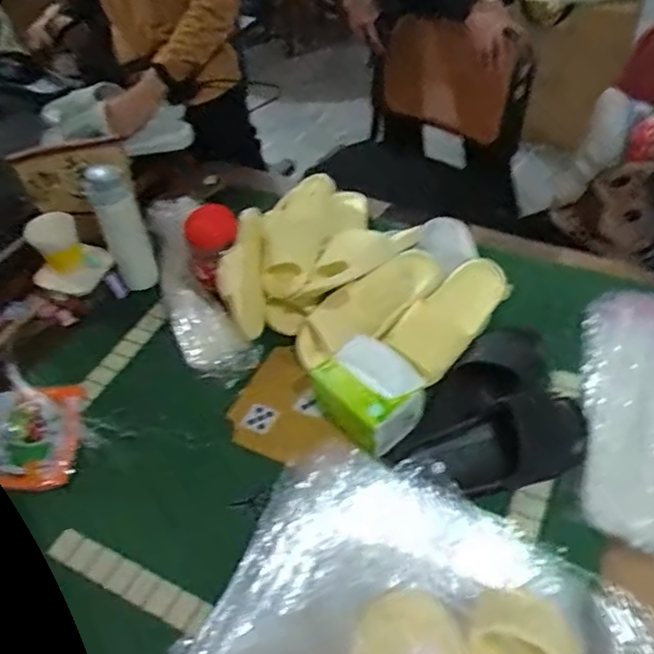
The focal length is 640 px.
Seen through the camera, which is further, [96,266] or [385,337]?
[96,266]

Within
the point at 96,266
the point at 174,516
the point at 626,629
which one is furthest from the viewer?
the point at 96,266

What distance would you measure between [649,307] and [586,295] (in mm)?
90

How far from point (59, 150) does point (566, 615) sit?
3.088ft

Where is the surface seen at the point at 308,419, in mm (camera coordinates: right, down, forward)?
(-25, 131, 902)

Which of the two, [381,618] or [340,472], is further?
[340,472]

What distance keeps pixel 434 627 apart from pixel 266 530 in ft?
0.700

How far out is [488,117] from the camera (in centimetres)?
159.5

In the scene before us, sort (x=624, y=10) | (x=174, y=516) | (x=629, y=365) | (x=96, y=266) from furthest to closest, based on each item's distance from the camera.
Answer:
(x=624, y=10)
(x=96, y=266)
(x=629, y=365)
(x=174, y=516)

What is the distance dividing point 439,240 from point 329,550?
54.4 centimetres

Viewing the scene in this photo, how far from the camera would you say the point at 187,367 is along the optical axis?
3.148 feet

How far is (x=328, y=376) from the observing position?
2.829ft

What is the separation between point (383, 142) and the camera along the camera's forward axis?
1.761 metres

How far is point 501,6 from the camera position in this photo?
55.38 inches

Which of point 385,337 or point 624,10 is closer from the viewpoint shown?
point 385,337

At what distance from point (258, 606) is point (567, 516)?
389 millimetres

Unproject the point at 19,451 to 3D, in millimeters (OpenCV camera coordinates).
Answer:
(-426, 172, 888)

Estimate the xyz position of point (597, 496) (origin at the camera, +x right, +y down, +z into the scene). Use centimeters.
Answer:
(33.6, 21.1, 79.6)

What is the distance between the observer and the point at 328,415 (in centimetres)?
89.5

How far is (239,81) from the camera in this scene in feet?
4.315

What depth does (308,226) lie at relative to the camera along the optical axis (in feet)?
3.695

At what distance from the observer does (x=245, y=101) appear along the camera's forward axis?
1.395 m

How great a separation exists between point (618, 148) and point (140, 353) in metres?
1.050
